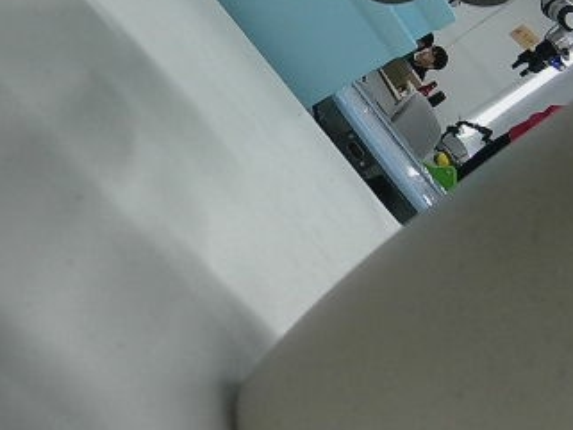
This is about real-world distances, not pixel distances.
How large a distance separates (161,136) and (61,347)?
123 mm

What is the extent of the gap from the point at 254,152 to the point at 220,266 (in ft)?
0.403

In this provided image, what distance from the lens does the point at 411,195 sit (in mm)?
696

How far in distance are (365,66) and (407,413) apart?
432mm

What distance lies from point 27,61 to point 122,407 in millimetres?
96

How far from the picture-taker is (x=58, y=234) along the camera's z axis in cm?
17.0

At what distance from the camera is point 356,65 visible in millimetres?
561

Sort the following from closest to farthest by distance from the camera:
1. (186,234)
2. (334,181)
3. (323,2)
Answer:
(186,234)
(334,181)
(323,2)

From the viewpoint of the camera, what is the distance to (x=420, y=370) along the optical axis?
0.152 metres

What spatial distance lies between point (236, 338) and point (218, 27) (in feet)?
0.890

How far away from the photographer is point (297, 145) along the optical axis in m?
0.445

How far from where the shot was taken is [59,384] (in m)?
0.142

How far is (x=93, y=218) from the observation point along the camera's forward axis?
0.188 metres

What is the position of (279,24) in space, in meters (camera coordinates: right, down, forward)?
(-0.005, -0.124, 0.531)

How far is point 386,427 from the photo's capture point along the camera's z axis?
0.157m

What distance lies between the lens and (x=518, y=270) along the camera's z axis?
0.143 m

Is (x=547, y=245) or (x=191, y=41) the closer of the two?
(x=547, y=245)

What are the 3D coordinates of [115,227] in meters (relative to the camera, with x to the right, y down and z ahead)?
(-0.040, 0.003, 0.194)

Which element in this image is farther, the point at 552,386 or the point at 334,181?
the point at 334,181

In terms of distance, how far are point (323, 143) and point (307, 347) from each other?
36.1 cm

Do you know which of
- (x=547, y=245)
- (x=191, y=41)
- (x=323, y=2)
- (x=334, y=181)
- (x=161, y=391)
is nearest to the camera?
(x=547, y=245)

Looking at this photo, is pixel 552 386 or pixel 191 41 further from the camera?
pixel 191 41

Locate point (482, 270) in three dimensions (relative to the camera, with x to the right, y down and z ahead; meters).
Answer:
(0.035, 0.010, 0.148)
